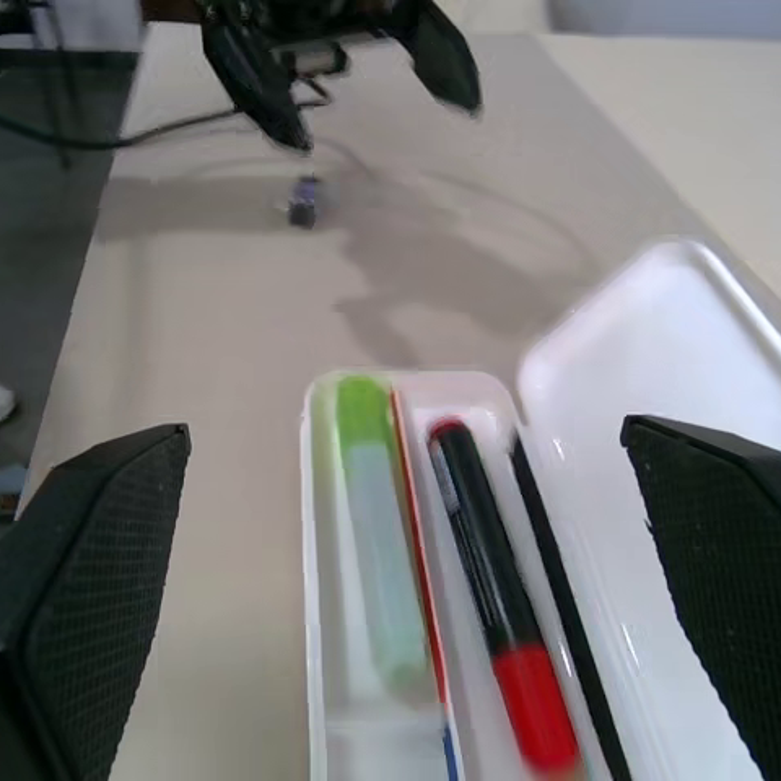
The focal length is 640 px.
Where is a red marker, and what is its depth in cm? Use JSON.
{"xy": [495, 601], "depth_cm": 21.0}
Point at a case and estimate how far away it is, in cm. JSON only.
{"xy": [335, 718], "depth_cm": 20.4}
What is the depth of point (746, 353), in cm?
21.7
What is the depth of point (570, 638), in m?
0.222
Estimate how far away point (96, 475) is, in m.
0.073
